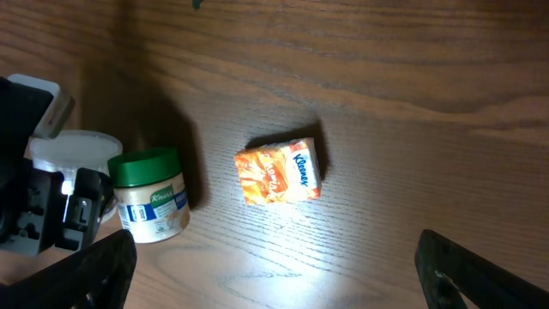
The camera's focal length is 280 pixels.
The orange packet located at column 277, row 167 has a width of 5cm.
